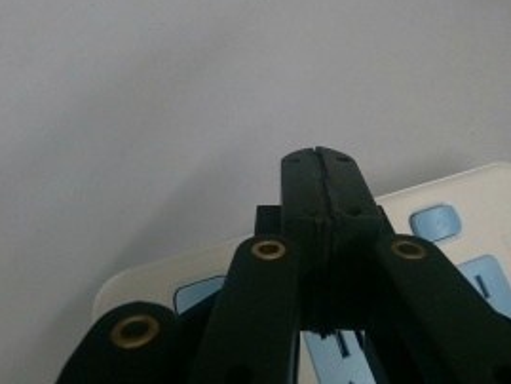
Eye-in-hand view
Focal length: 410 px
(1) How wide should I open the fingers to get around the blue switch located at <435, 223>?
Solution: 0.4 inches
